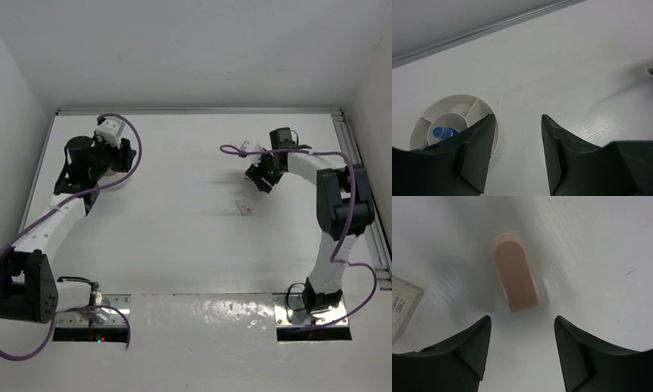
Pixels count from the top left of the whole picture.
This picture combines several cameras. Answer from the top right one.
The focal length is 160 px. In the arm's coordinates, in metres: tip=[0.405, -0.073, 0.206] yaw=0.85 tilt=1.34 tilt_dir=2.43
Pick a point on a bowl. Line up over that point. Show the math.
Bowl: at (443, 110)
Where the gripper would land: (524, 151)
Offset right in the picture ~ -0.143 m
Offset up in the picture ~ 0.060 m
Picture right, in the arm's axes = (cos(yaw), sin(yaw)) = (cos(0.85), sin(0.85)) = (0.660, 0.751)
Picture up, in the arm's axes = (-sin(yaw), cos(yaw)) = (-0.751, 0.660)
Move = offset right * picture right + offset up * picture up = -0.143 * (0.660, 0.751) + 0.060 * (-0.751, 0.660) = (-0.139, -0.068) m
New position = tip + move = (0.405, -0.073) + (-0.139, -0.068) = (0.266, -0.141) m
Length of the move = sqrt((-0.139)**2 + (-0.068)**2) = 0.155 m
Lined up already (within 0.02 m)? 0.155 >= 0.02, so no
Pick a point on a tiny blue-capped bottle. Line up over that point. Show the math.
Tiny blue-capped bottle: at (443, 133)
Where the gripper would land: (524, 151)
Offset right in the picture ~ -0.094 m
Offset up in the picture ~ -0.002 m
Picture right, in the arm's axes = (cos(yaw), sin(yaw)) = (cos(0.85), sin(0.85)) = (0.660, 0.751)
Picture up, in the arm's axes = (-sin(yaw), cos(yaw)) = (-0.751, 0.660)
Move = offset right * picture right + offset up * picture up = -0.094 * (0.660, 0.751) + (-0.002) * (-0.751, 0.660) = (-0.061, -0.072) m
New position = tip + move = (0.405, -0.073) + (-0.061, -0.072) = (0.344, -0.145) m
Length of the move = sqrt((-0.061)**2 + (-0.072)**2) = 0.094 m
Lined up already (within 0.02 m)? 0.094 >= 0.02, so no
